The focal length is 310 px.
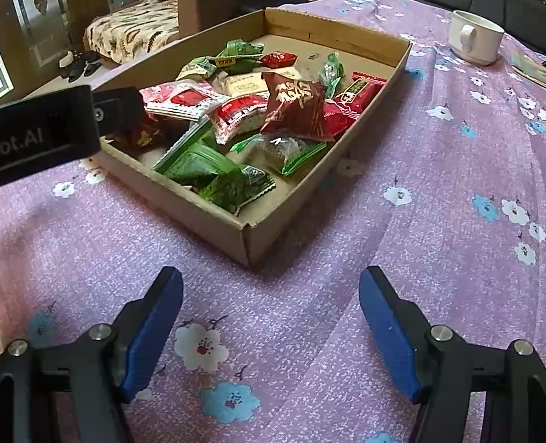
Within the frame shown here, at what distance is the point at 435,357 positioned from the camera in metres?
0.071

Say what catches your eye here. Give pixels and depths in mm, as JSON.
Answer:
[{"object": "tabletop", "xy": [447, 224], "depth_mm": 173}]

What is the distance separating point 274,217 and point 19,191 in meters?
0.212

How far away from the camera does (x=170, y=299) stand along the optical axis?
0.106 meters

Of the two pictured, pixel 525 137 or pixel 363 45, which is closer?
pixel 525 137

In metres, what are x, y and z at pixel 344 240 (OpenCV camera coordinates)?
(0.040, 0.011, 0.167)

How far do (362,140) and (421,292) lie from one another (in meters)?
0.125

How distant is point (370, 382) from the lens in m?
0.120

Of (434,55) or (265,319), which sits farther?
(434,55)

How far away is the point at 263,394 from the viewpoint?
0.118 metres

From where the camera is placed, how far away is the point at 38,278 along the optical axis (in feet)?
0.471

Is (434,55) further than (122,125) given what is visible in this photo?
Yes

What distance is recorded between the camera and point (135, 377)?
0.068 meters

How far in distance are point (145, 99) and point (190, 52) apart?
3.94 inches

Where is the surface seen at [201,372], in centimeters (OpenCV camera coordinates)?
(-3.2, 6.8, 12.3)

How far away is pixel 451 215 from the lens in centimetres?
17.7

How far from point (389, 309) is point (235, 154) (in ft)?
0.497

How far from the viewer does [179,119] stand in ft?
0.614
